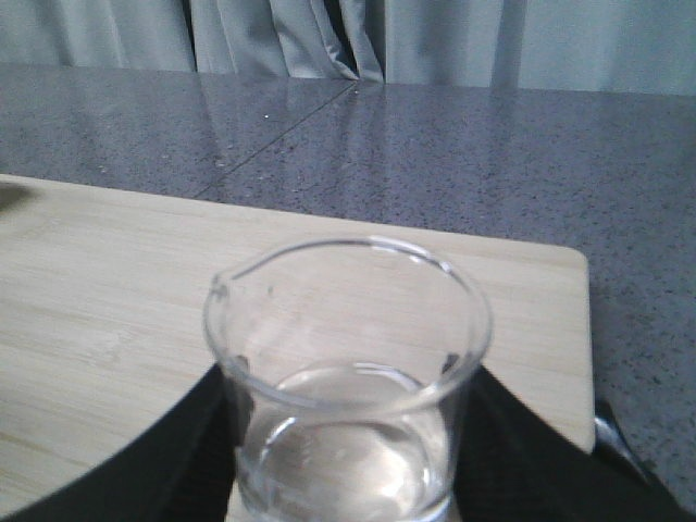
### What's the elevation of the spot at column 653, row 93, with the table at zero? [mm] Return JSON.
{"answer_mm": 0}

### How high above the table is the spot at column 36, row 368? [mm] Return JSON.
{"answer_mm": 18}

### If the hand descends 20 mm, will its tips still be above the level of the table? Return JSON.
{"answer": true}

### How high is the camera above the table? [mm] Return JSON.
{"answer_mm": 130}

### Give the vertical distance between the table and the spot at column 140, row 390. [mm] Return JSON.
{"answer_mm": 19}

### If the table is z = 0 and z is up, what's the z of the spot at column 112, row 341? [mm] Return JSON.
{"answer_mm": 18}

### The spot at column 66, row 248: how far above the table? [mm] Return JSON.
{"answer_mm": 17}

